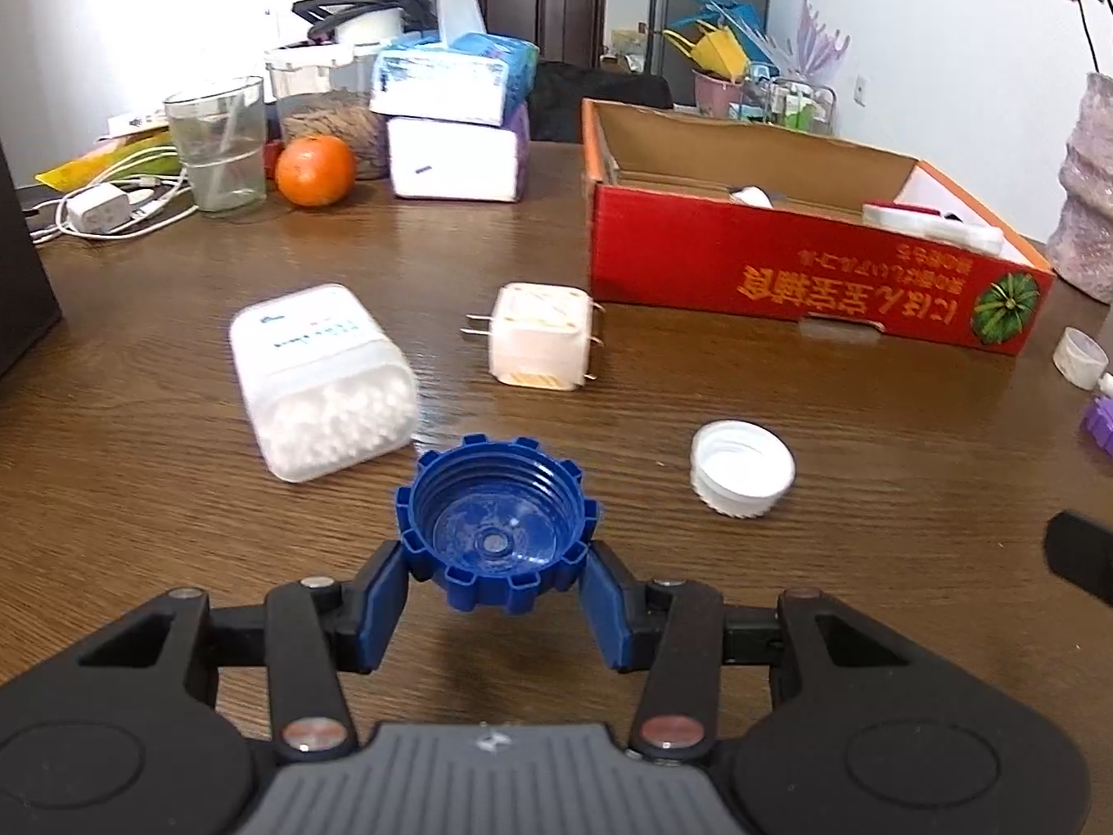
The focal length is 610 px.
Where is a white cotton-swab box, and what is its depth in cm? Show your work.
Pixel: (323, 379)
Edge pixels: (244, 405), (402, 353)
Apparent size = √((402 - 244)² + (405 - 353)²) = 166 px
Actual size ≈ 6.4 cm
Depth = focal length × actual size / apparent size = 610 × 6.4 / 166 = 23.5 cm
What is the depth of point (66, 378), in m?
0.291
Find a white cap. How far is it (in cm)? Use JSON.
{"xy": [742, 467], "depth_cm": 22.4}
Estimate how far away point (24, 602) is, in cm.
18.1
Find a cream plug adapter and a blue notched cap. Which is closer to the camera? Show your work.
Cream plug adapter: at (542, 337), depth ≈ 26.6 cm
Blue notched cap: at (497, 521), depth ≈ 16.5 cm
Comparison: 16.5 < 26.6
Closer: blue notched cap
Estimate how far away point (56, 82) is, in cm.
239.4
